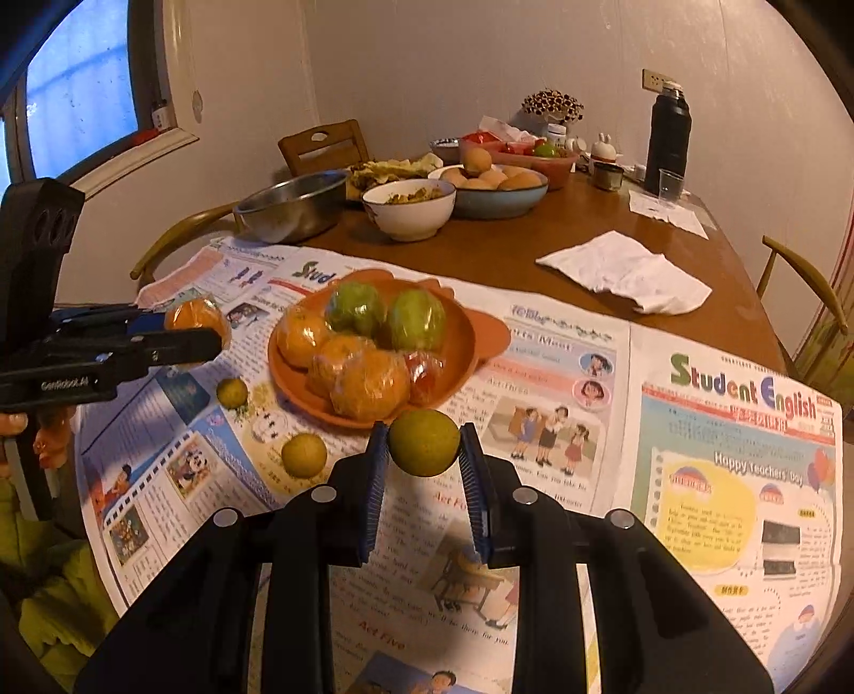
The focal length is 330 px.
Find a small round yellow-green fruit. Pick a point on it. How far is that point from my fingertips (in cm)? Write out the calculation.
Where the fingertips would meet: pixel (425, 442), depth ≈ 12.9 cm
Small round yellow-green fruit: pixel (422, 437), depth ≈ 10.9 cm
Ahead = object depth − fingertip depth = 10.9 − 12.9 = -2.0 cm
Right of the fingertips ≈ -0.1 cm
Down from the fingertips ≈ -0.8 cm
Distance = √(ahead² + right² + down²) = √((-2.0)² + (-0.1)² + (-0.8)²) = 2.2 cm
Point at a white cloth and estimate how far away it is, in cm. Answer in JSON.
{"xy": [615, 263], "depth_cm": 31.4}
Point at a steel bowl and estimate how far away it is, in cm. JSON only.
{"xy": [294, 210], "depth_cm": 37.2}
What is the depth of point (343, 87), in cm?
100.6
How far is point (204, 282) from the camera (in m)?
0.379
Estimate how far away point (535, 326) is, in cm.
24.7
